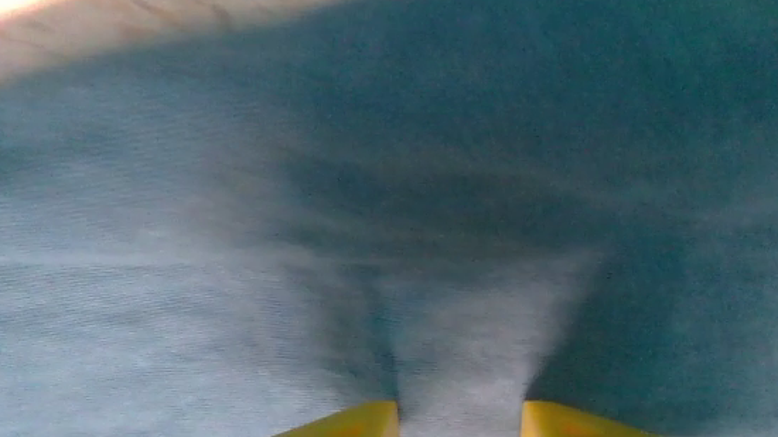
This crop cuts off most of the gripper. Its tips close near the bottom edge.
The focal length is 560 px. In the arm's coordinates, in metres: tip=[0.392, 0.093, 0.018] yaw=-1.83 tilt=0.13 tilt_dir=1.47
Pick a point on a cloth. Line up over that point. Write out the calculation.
Cloth: at (591, 174)
Spot straight below the gripper: (462, 400)
Offset right in the picture ≈ 0.018 m
Offset up in the picture ≈ 0.045 m
Picture right, in the arm's axes = (cos(yaw), sin(yaw)) = (cos(-1.83), sin(-1.83)) = (-0.256, -0.967)
Picture up, in the arm's axes = (-sin(yaw), cos(yaw)) = (0.967, -0.256)
Move = offset right × picture right + offset up × picture up = 0.018 × (-0.256, -0.967) + 0.045 × (0.967, -0.256) = (0.039, -0.029) m
New position = tip + move = (0.392, 0.093) + (0.039, -0.029) = (0.431, 0.064) m
Distance to move = √(0.039² + (-0.029)²) = 0.049 m
Already lined up (within 0.02 m)? 0.049 ≥ 0.02, so no
